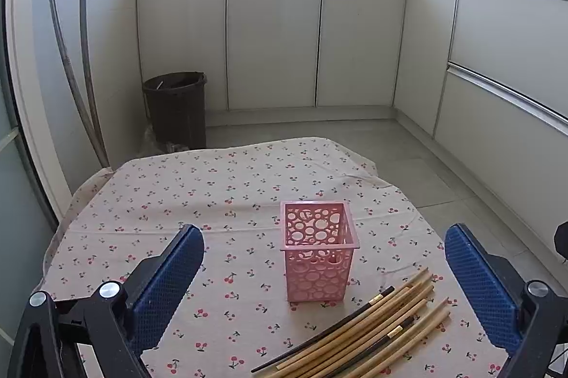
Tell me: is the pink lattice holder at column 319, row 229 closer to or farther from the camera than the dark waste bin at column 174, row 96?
Closer.
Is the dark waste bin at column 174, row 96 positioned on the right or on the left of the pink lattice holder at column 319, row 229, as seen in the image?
Left.
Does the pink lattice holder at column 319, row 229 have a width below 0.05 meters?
No.
